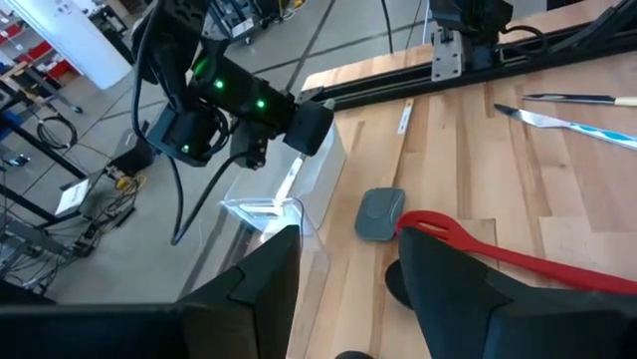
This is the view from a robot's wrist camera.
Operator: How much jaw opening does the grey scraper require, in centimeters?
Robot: 5.9
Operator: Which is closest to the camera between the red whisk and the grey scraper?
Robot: red whisk
